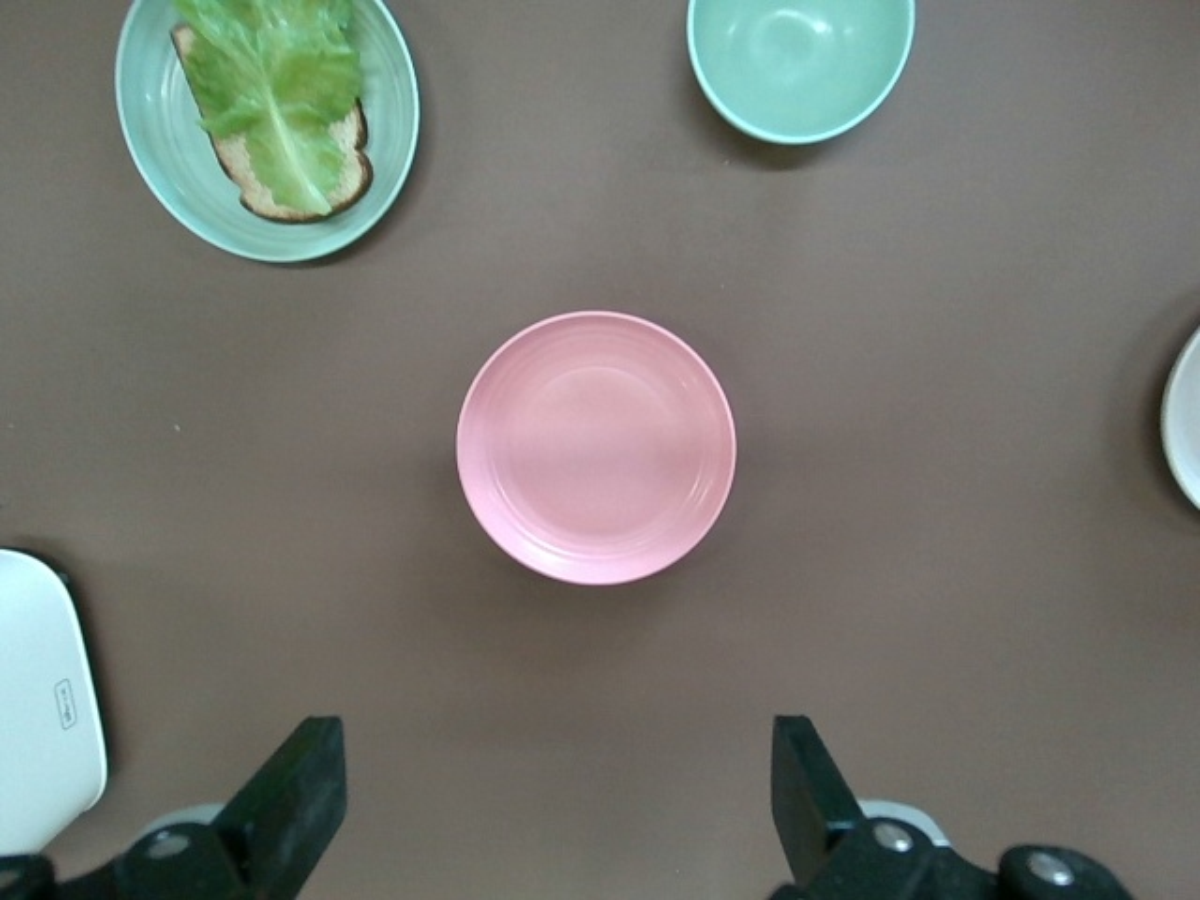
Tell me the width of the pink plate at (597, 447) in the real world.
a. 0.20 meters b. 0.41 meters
a
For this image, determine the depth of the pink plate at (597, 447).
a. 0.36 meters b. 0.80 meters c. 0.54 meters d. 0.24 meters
c
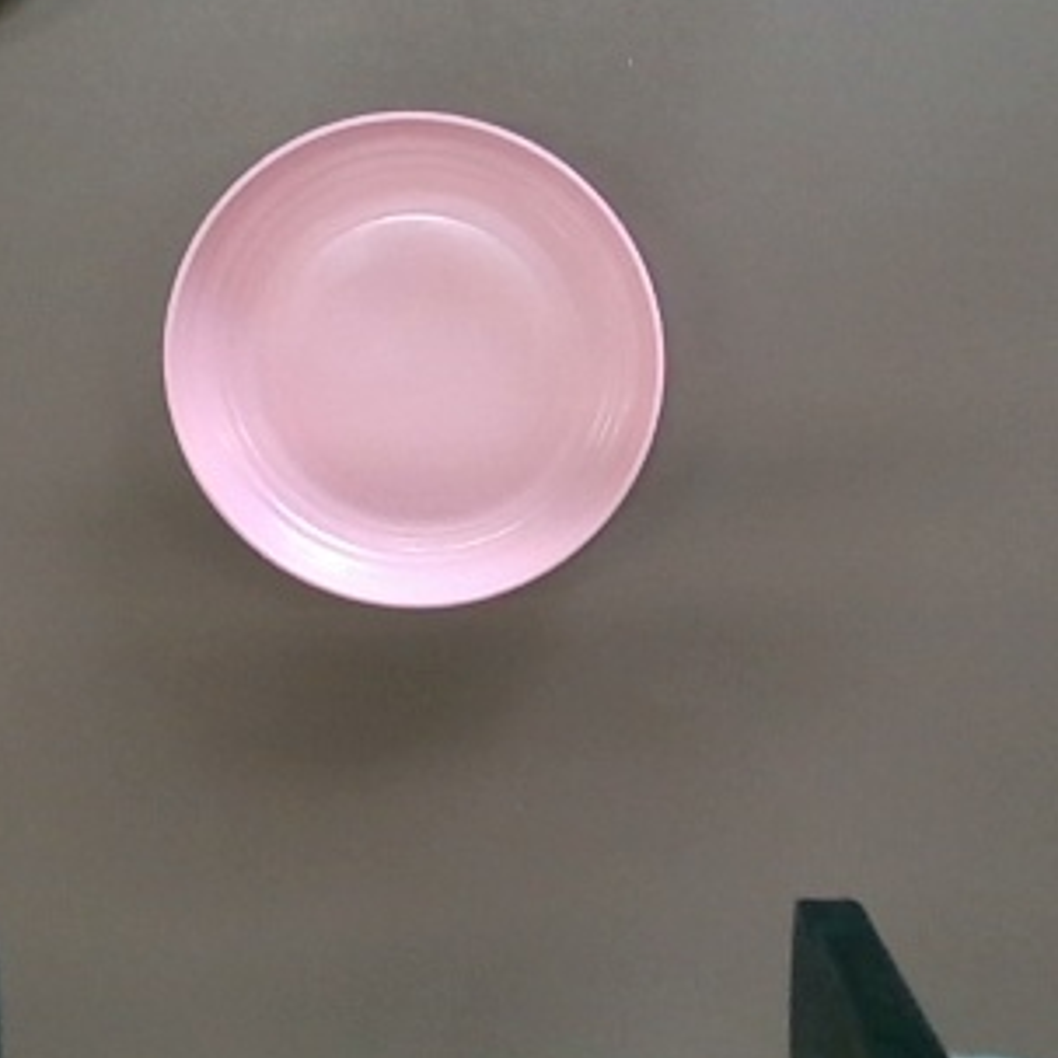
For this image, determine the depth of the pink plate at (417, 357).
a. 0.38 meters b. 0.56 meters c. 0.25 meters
b
